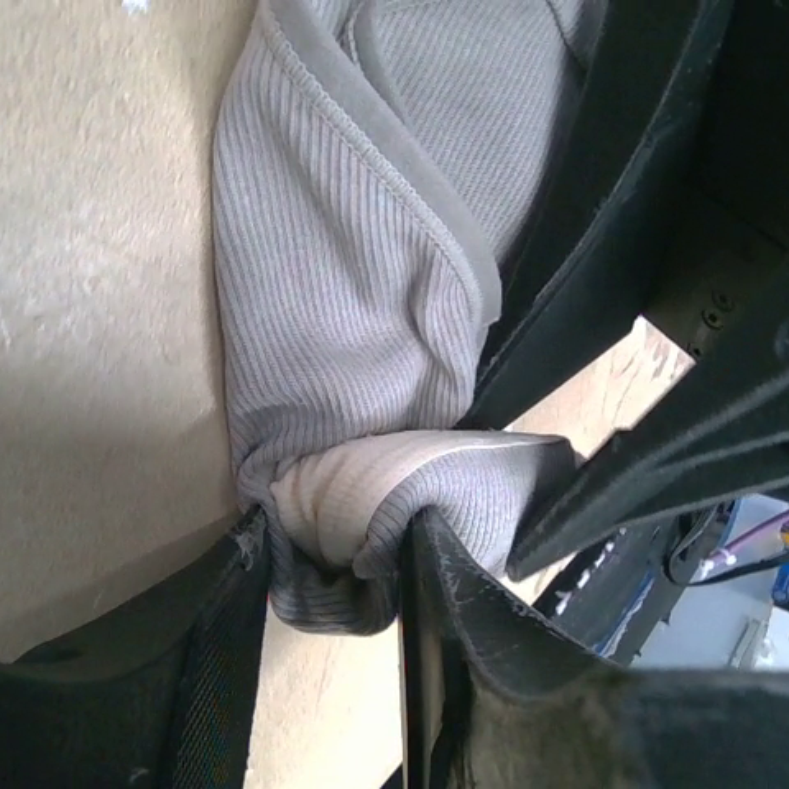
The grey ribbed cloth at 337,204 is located 6.4 cm from the end effector's fingertips.
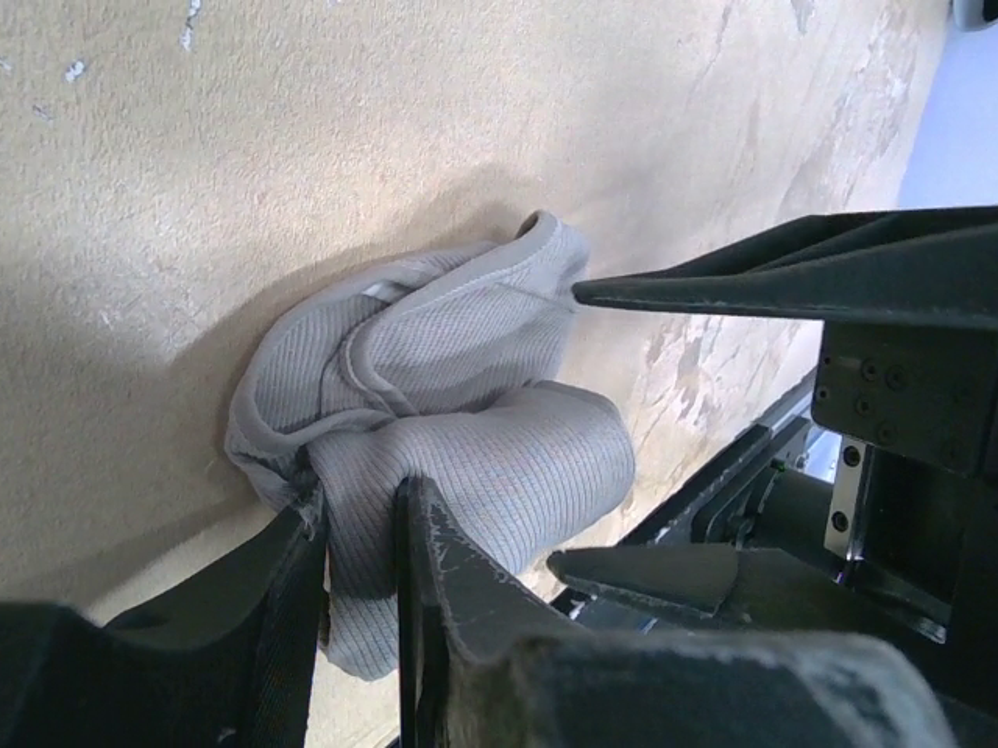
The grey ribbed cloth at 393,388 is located 2.6 cm from the end effector's fingertips.
